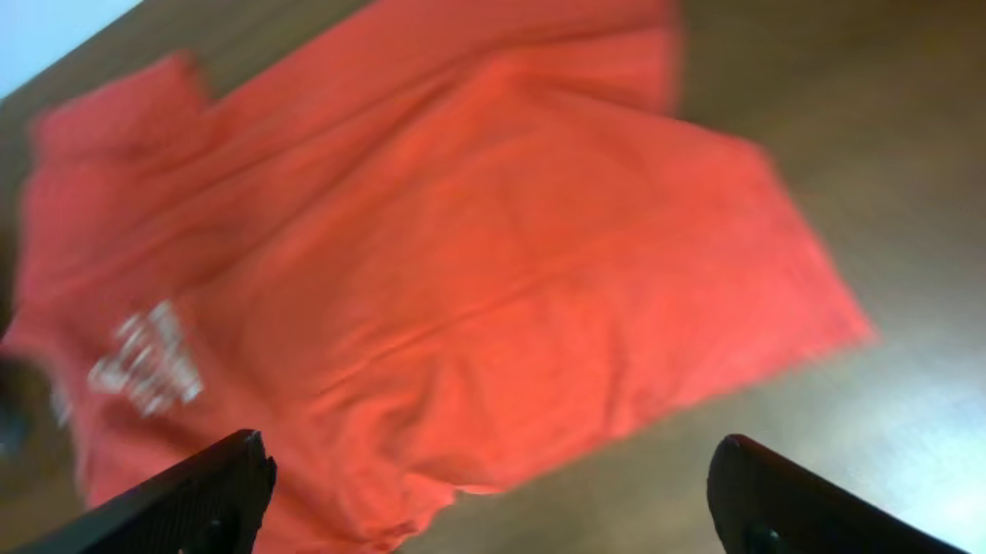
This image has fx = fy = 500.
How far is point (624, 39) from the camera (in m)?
0.397
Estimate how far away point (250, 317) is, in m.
0.449
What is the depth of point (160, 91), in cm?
50.7
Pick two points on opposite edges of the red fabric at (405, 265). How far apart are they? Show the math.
Actual size ≈ 42.8 cm
Opposite edges: (307, 47), (504, 486)
Size in pixels = √((504 - 307)² + (486 - 47)²) = 481 px
